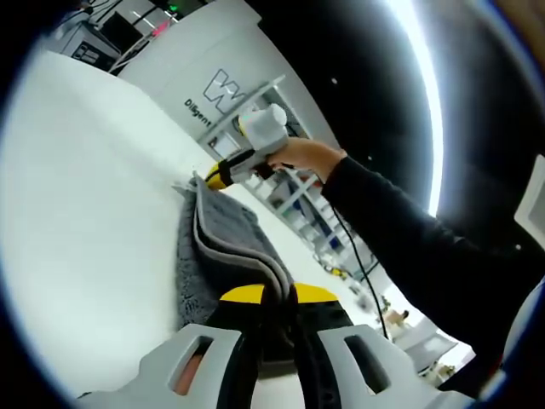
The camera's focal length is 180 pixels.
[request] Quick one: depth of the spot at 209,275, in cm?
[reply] 13.2
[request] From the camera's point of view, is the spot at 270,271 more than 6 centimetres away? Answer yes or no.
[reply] yes
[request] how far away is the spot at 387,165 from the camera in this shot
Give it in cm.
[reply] 296.6
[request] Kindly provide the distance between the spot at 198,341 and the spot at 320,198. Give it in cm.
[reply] 313.1
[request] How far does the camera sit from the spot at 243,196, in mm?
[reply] 802
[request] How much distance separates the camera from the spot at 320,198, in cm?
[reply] 307.6
